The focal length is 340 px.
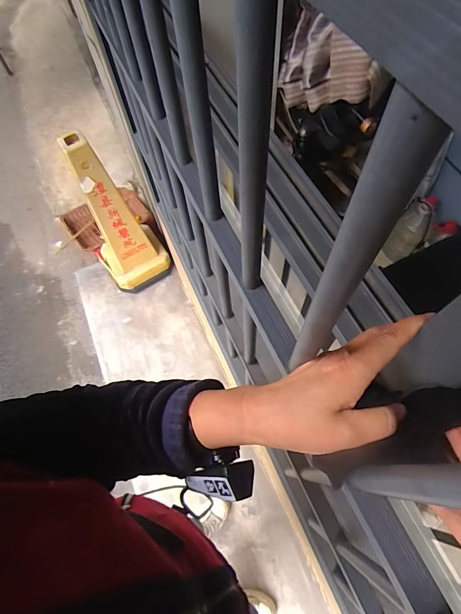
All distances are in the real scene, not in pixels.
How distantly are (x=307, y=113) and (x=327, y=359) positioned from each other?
943 millimetres

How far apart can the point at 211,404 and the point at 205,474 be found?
0.074 metres

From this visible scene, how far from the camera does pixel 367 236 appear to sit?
13.2 centimetres

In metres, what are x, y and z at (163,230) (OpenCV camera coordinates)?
(-0.329, -0.377, 1.644)

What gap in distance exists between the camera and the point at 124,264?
65.03 inches

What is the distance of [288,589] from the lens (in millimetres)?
1147

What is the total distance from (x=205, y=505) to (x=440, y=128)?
1420mm

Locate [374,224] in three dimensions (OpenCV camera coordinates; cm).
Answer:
(5.4, -3.1, 12.5)

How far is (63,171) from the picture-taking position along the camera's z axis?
2.435 metres

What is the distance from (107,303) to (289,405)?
163.8cm

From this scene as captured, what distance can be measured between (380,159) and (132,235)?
149.8 cm

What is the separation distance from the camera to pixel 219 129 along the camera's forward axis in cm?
54.4

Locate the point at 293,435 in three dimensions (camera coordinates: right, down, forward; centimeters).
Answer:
(4.6, 9.4, 24.5)

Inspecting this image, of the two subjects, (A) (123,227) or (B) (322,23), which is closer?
(B) (322,23)

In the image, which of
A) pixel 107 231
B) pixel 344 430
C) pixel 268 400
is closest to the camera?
pixel 344 430

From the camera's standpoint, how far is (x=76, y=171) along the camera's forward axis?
1197 mm

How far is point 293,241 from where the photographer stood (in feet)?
1.450

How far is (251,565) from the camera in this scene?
120.1 centimetres

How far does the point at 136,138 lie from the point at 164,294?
85.3 centimetres

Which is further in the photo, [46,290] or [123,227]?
[46,290]

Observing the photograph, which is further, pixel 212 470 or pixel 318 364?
pixel 212 470

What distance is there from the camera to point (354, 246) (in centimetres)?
13.9

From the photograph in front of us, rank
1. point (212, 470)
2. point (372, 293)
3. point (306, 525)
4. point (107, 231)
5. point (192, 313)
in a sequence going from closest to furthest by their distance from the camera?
point (212, 470) → point (372, 293) → point (306, 525) → point (107, 231) → point (192, 313)
